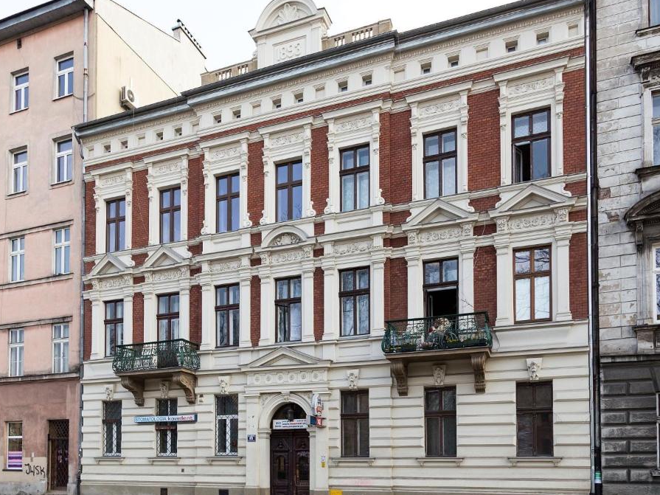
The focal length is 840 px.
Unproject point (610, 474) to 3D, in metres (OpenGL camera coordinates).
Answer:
(6.66, -5.38, -19.88)

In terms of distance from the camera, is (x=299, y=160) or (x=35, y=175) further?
(x=35, y=175)

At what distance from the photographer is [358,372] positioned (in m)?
23.8

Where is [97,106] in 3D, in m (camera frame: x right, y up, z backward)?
(-8.68, 5.26, -31.34)

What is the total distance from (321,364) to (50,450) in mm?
12013

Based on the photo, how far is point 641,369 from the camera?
782 inches

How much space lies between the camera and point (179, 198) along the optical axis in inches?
1121

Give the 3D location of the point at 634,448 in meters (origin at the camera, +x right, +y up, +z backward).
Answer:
(7.15, -4.71, -19.69)

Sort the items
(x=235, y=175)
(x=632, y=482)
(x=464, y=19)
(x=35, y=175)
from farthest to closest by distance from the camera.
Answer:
1. (x=35, y=175)
2. (x=235, y=175)
3. (x=464, y=19)
4. (x=632, y=482)

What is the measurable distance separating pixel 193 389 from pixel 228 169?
713 cm

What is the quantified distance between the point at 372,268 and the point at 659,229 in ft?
25.6

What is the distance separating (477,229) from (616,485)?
7.30 m

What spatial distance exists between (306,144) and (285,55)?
3.22 m

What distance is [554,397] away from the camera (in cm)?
2096

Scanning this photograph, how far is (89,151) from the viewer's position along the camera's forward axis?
101ft

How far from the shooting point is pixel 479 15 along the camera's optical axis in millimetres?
23022

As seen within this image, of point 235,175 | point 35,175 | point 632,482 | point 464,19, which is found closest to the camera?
point 632,482

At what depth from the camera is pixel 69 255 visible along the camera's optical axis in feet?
101

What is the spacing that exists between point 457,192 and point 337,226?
3.80m

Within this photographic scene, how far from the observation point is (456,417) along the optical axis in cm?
2228

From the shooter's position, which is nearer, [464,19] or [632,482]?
[632,482]

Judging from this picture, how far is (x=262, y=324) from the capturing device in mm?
25682

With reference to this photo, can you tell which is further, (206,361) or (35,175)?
(35,175)
